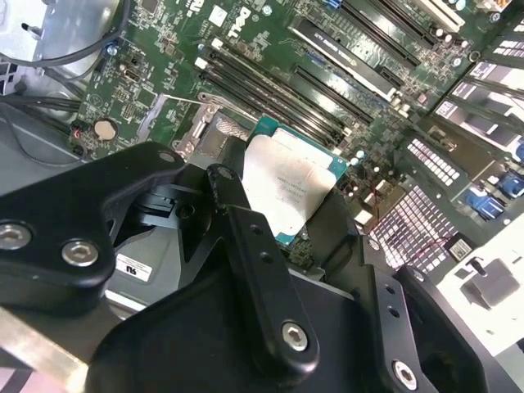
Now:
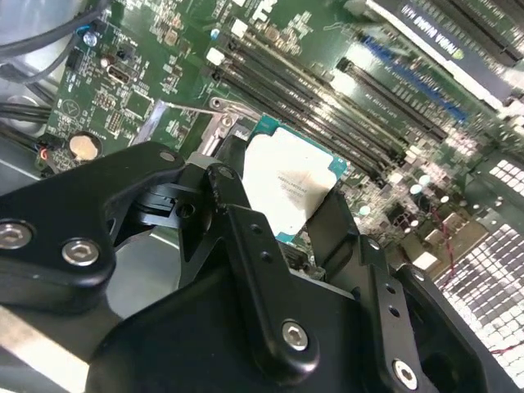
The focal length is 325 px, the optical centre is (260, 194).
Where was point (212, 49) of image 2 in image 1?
[199, 58]
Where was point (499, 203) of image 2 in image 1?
[414, 171]
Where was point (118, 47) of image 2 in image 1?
[132, 56]
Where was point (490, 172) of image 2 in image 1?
[407, 148]
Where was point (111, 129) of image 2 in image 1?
[125, 116]
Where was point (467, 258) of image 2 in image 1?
[391, 213]
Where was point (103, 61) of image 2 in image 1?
[121, 66]
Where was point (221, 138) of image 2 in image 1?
[207, 123]
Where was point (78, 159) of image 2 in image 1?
[100, 138]
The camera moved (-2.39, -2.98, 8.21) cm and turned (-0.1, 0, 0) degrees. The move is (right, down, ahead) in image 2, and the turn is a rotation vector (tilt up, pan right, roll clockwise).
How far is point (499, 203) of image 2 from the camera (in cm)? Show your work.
Match in image 1: (414, 171)
Lens distortion: small
Without the rotation = (414, 171) rotated by (0.1, 0, 0) degrees = (414, 170)
Disparity in x = 414 - 499 = -85 px
Pixels from centre = 414 - 260 = 154 px
Depth = (focal length · move right - pixels from centre · move ahead) / disparity = (325 · (-2.39) - 154 · 8.21) / (-85) = (-776.75 - 1264.34) / (-85) = -2041.09 / (-85) = 24.0 cm
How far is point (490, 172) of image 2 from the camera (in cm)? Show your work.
Match in image 1: (407, 148)
Lens distortion: small
Without the rotation = (407, 148) rotated by (0.1, 0, 0) degrees = (407, 147)
Disparity in x = 407 - 490 = -83 px
Pixels from centre = 407 - 260 = 147 px
Depth = (focal length · move right - pixels from centre · move ahead) / disparity = (325 · (-2.39) - 147 · 8.21) / (-83) = (-776.75 - 1206.87) / (-83) = -1983.62 / (-83) = 23.9 cm
